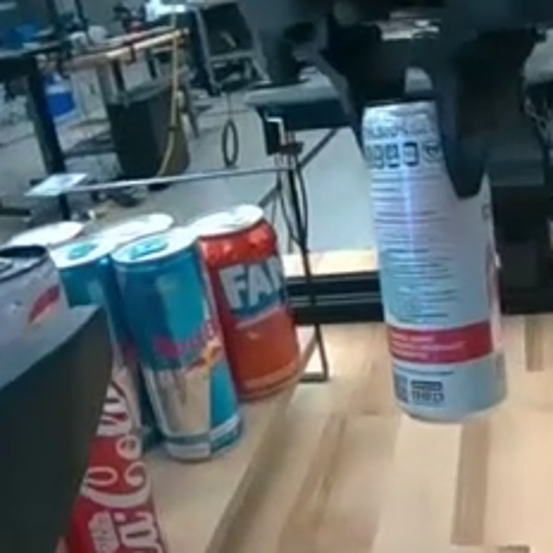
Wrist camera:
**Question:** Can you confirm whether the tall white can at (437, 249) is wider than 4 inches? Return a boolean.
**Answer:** false

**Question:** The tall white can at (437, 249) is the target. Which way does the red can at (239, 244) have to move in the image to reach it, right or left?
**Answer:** right

